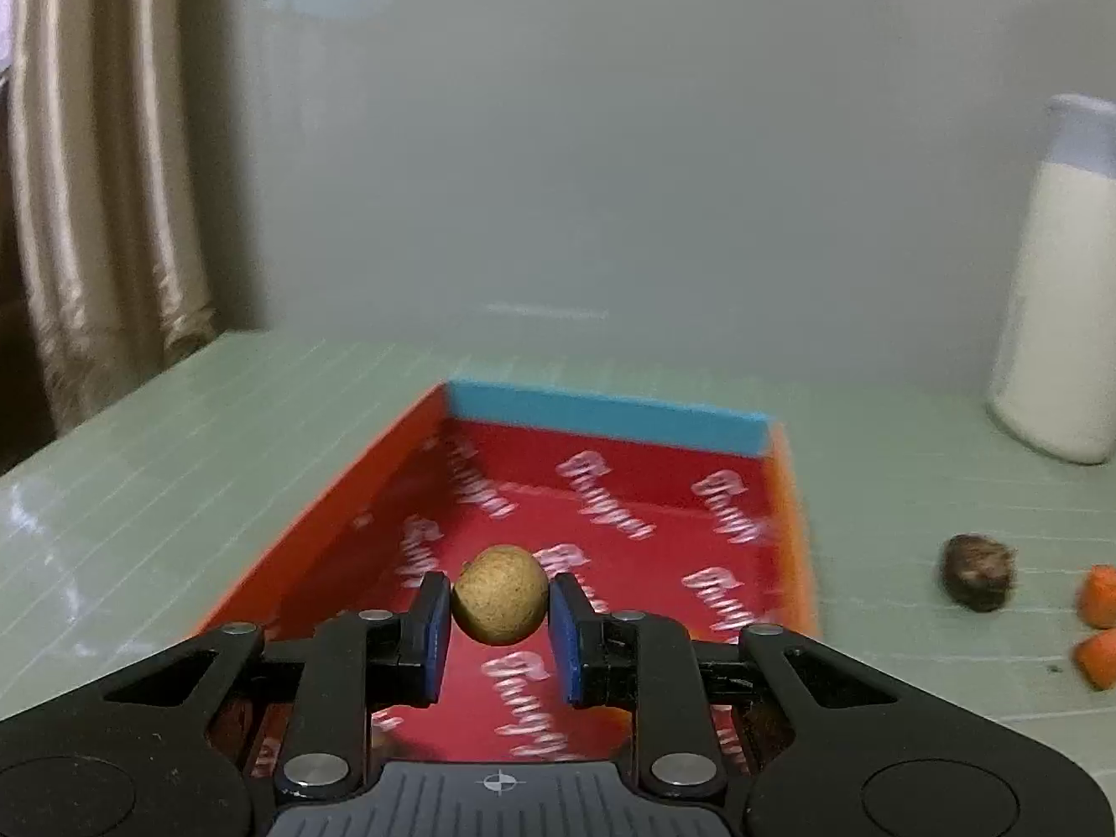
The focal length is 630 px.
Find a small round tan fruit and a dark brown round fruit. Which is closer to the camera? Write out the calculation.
Small round tan fruit: pixel (499, 594), depth ≈ 13.5 cm
Dark brown round fruit: pixel (977, 572), depth ≈ 21.8 cm
Comparison: 13.5 < 21.8
Closer: small round tan fruit
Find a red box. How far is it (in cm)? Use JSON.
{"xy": [334, 513], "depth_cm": 23.1}
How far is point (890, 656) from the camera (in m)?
0.211
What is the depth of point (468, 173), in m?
0.525
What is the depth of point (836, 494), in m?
0.320
